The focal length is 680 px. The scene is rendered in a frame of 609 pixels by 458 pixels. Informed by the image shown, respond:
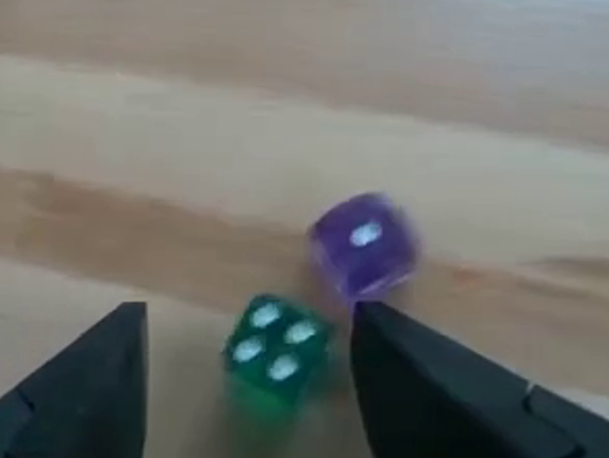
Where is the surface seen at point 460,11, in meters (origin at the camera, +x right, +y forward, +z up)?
(0.030, 0.138, 0.043)

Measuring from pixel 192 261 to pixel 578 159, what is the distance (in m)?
0.070

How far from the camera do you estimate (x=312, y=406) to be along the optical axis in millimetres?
111

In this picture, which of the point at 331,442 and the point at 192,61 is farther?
the point at 192,61

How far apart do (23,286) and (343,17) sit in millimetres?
82

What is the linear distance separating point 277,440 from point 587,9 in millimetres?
100

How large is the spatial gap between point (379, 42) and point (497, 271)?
0.050m

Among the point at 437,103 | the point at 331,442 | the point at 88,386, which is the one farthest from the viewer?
the point at 437,103

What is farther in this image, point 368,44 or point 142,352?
point 368,44

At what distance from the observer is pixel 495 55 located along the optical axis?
0.134 meters

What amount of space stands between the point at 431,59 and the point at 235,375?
0.071 m

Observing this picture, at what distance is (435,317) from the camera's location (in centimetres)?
11.6

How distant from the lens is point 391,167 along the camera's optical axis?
126mm

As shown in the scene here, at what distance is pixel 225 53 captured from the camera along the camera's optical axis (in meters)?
0.135

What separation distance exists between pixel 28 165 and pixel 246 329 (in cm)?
5.7

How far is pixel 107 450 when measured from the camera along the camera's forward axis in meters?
0.074

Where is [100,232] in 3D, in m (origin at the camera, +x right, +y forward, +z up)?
(-0.038, 0.121, -0.001)

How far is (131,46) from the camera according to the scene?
136mm

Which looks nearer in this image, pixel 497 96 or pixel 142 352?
pixel 142 352

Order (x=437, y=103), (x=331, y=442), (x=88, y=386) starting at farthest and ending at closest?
(x=437, y=103) → (x=331, y=442) → (x=88, y=386)

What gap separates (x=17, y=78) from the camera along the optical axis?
13.4 centimetres

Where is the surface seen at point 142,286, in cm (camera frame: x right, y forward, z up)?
(-2.9, 11.7, -1.0)

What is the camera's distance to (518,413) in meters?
0.073
